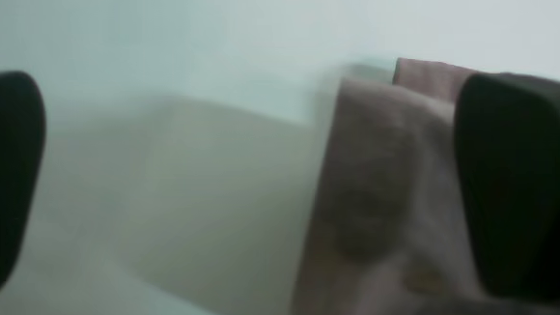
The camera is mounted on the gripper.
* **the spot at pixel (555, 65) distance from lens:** 19 centimeters
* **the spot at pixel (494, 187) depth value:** 9 centimeters
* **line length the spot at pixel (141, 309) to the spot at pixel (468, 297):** 10 centimeters
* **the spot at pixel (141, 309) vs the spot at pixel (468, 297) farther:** The spot at pixel (141, 309)
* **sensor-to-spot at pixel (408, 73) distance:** 19 centimeters
